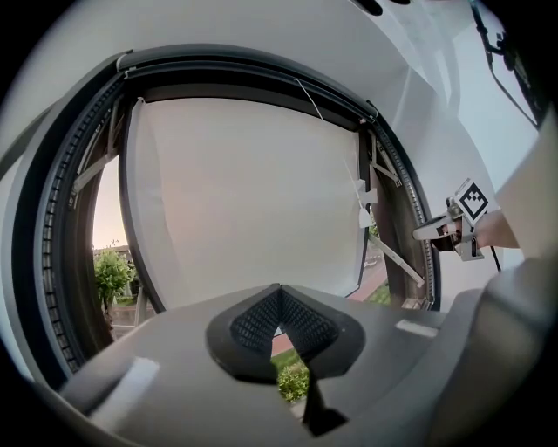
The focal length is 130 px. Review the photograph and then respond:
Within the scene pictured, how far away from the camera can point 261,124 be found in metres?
0.321

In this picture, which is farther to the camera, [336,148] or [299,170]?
[336,148]

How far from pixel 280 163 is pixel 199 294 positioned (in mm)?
437

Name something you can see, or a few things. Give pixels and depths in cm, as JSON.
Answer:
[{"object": "screen", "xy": [252, 192], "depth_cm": 33.9}]

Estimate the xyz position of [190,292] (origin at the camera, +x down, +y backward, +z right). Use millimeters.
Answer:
(194, -295, -242)

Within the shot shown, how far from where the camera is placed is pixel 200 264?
30.3 cm

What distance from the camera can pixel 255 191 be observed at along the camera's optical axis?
1.122 feet

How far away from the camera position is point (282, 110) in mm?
340

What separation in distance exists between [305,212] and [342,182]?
21.4 cm

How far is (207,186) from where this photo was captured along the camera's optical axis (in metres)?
0.289

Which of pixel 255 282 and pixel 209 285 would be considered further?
pixel 255 282

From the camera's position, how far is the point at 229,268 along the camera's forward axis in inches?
13.33

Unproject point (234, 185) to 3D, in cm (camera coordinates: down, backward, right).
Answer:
(-9.2, -31.7, -11.1)

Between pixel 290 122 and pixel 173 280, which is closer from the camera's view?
pixel 173 280

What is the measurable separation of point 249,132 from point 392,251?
67.9 centimetres

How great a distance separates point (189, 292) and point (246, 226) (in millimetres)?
243

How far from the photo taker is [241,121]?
0.297 m

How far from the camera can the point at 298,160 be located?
386 millimetres
